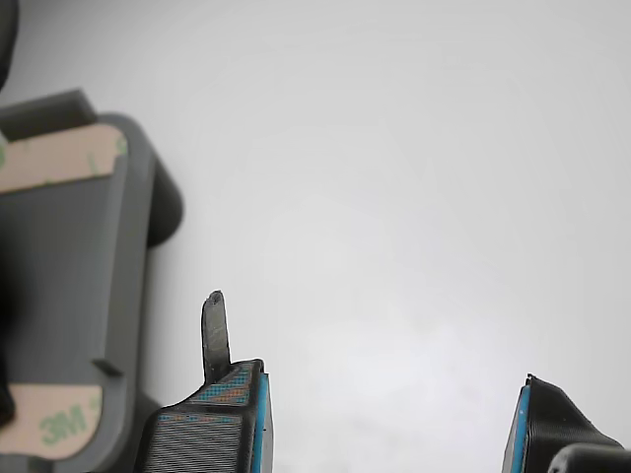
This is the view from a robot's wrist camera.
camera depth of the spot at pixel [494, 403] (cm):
26
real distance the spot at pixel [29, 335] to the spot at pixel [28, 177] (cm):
8
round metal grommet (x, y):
not visible
